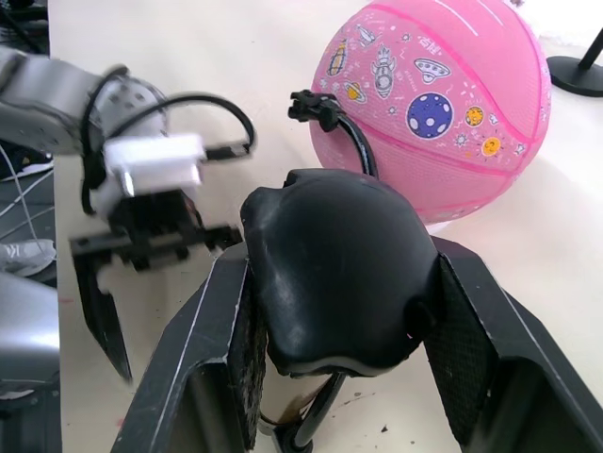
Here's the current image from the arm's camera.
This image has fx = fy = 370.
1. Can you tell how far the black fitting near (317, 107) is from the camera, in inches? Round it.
roughly 9 in
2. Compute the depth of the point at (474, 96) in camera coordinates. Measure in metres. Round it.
roughly 0.22 m
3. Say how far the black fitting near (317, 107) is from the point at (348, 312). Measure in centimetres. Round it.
roughly 18 cm
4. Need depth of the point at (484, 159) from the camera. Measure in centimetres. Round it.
roughly 23 cm
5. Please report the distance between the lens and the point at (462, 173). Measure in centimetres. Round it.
roughly 24 cm
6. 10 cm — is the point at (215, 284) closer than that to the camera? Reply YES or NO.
YES
